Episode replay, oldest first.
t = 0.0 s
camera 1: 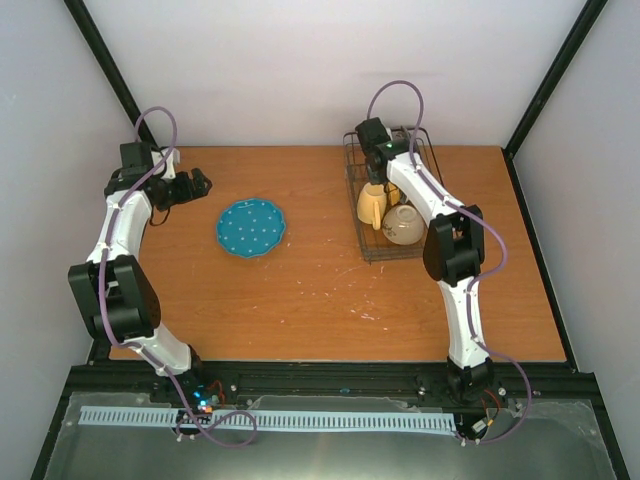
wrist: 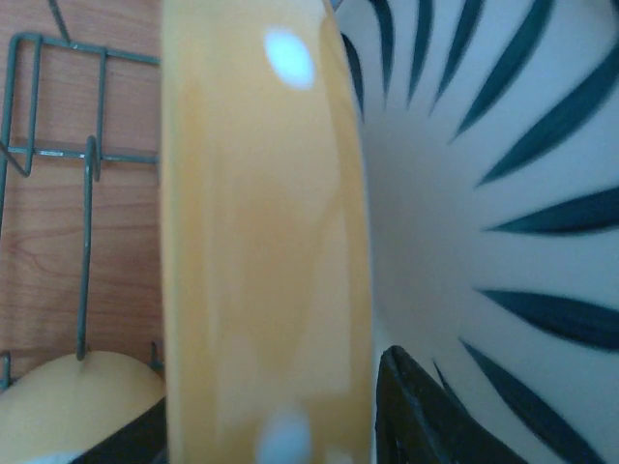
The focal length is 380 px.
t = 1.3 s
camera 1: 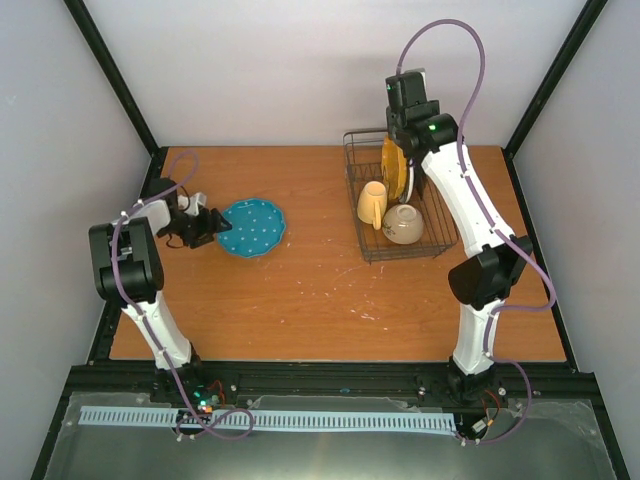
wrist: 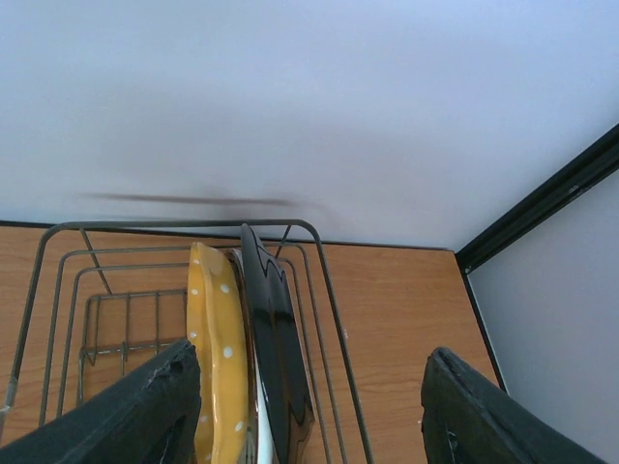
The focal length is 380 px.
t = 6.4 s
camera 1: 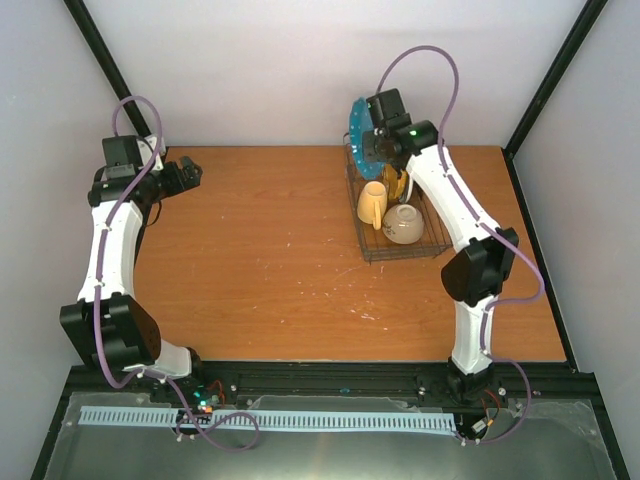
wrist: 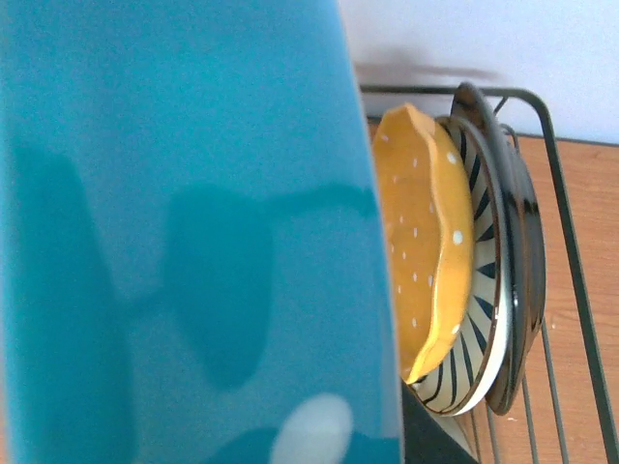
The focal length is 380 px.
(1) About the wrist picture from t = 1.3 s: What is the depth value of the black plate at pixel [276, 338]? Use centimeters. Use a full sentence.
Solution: The camera sees the black plate at pixel [276, 338] at a depth of 25.2 centimetres.
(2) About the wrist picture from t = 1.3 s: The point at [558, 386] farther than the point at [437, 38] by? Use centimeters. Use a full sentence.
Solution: The distance from the camera to the point at [558, 386] exceeds that to the point at [437, 38] by 18.5 centimetres.
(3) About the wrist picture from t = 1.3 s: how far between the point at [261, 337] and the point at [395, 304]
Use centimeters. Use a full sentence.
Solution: The distance separating the point at [261, 337] and the point at [395, 304] is roughly 32.6 centimetres.
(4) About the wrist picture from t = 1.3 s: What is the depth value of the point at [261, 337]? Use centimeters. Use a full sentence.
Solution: The distance from the camera to the point at [261, 337] is 24.0 centimetres.
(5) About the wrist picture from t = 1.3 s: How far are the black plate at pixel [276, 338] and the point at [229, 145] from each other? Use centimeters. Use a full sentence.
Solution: The black plate at pixel [276, 338] and the point at [229, 145] sit about 20.8 centimetres from each other.
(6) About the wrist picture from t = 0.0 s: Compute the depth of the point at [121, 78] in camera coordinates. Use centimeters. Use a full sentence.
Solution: Relative to the camera, the point at [121, 78] sits at a depth of 21.3 centimetres.
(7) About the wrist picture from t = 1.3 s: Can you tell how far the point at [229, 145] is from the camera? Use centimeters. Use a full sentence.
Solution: Measured from the camera, the point at [229, 145] is 37.6 centimetres away.
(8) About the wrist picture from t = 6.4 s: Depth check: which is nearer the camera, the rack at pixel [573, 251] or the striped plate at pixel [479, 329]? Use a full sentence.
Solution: Of the two, the rack at pixel [573, 251] and the striped plate at pixel [479, 329], the one nearest the camera is the striped plate.
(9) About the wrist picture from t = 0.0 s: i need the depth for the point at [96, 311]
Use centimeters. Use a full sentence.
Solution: The point at [96, 311] appears at a camera distance of 19.4 centimetres.
